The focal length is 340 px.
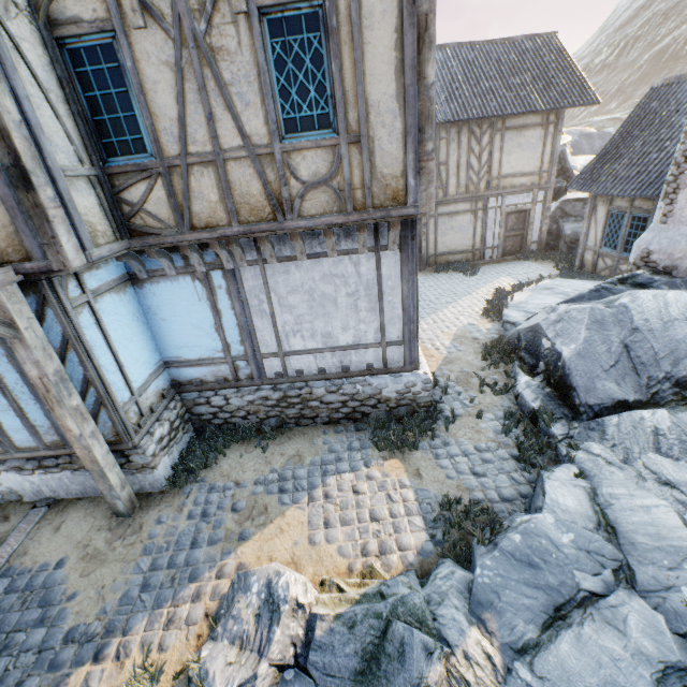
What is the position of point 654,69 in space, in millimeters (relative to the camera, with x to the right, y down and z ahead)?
(64346, -56789, 71125)

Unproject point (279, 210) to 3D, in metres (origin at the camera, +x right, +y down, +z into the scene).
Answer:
(-0.91, -1.89, 4.90)

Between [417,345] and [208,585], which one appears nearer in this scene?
[208,585]

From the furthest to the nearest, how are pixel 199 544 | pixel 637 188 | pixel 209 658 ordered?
pixel 637 188 > pixel 199 544 > pixel 209 658

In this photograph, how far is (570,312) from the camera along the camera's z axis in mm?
7461

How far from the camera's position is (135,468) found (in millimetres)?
5848

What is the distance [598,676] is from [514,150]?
16.3 metres

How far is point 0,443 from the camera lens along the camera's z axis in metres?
5.62

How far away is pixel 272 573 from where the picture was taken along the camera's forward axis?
4109 millimetres

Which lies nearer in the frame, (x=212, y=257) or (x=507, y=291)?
(x=212, y=257)

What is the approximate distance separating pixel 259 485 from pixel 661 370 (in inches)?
308

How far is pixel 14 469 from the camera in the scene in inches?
231

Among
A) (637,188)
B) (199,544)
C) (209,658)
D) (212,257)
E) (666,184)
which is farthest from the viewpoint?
(637,188)

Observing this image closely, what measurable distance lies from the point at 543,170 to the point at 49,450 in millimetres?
18542

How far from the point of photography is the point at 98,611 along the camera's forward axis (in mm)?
4430

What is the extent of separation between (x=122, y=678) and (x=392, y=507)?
12.2 ft

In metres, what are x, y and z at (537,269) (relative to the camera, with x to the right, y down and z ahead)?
(8.16, -3.10, 14.47)

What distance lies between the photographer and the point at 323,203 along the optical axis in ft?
16.0

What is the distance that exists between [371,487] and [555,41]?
1974cm

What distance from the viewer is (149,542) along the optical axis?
5.22 meters

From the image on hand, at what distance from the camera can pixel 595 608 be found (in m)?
3.69

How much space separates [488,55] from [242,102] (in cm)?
1552

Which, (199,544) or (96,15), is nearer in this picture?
(96,15)
